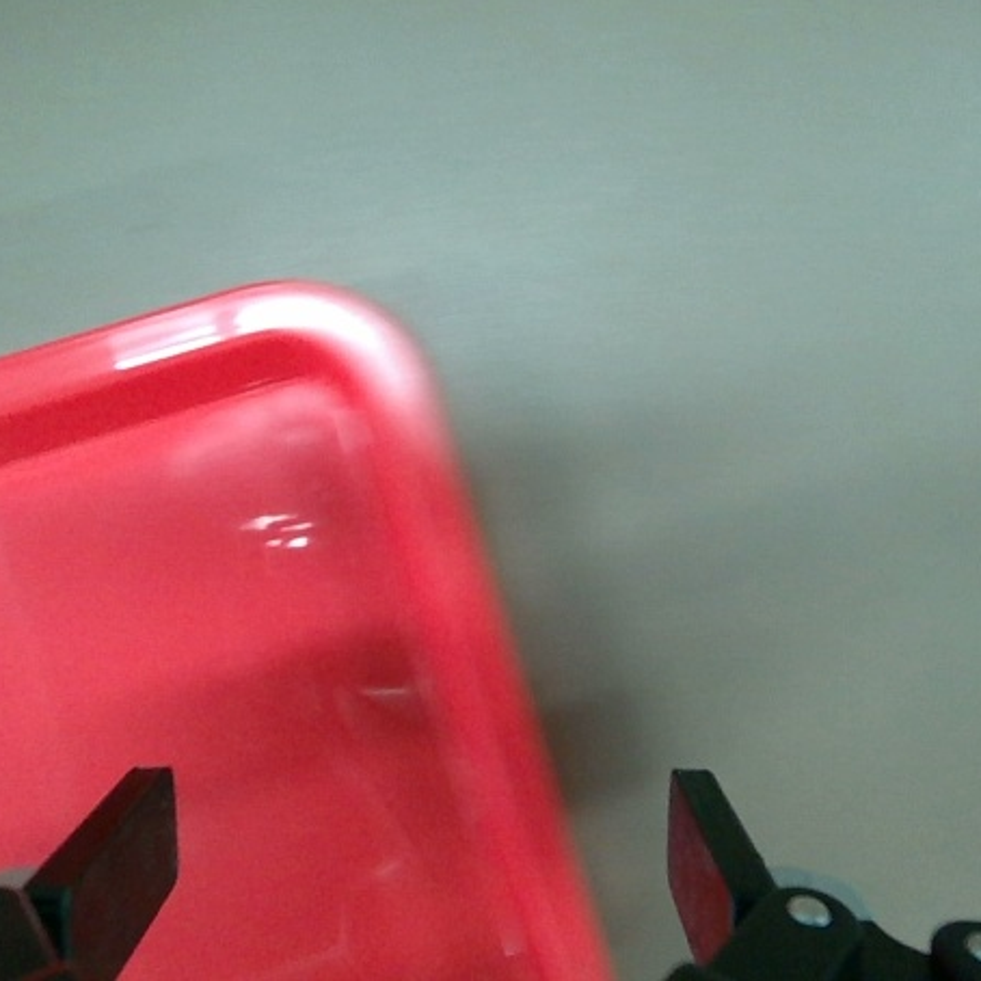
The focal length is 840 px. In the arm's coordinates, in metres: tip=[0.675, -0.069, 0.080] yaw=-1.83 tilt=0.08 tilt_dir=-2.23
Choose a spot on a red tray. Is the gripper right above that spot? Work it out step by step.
Red tray: pixel (171, 536)
Spot straight below the gripper: (421, 646)
Offset right in the image ≈ -0.071 m
Offset up in the image ≈ 0.035 m
Image right, in the arm's axes = (cos(yaw), sin(yaw)) = (cos(-1.83), sin(-1.83)) = (-0.256, -0.967)
Image up, in the arm's axes = (-sin(yaw), cos(yaw)) = (0.967, -0.256)
Move = offset right · image right + offset up · image up = -0.071 · (-0.256, -0.967) + 0.035 · (0.967, -0.256) = (0.052, 0.060) m
Goal = tip + move = (0.675, -0.069) + (0.052, 0.060) = (0.727, -0.009) m
Length of the move = √(0.052² + 0.060²) = 0.079 m
Lined up (within 0.02 m)? 0.079 ≥ 0.02, so no
